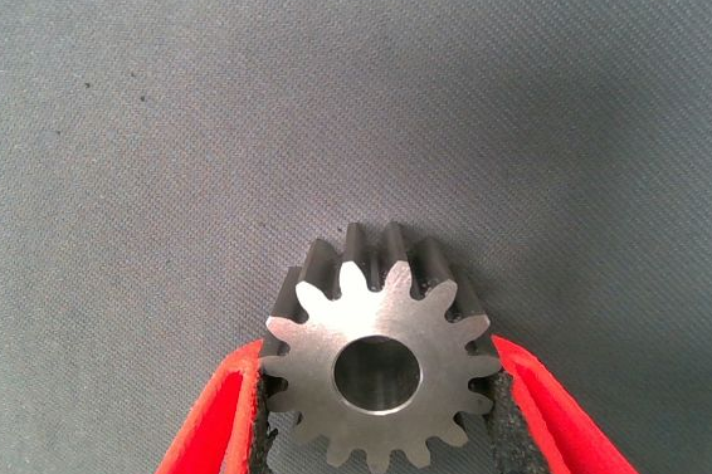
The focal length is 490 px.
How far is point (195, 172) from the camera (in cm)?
10.1
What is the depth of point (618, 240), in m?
0.098
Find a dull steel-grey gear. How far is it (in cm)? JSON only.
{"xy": [393, 361], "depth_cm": 9.3}
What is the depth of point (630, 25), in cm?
8.6
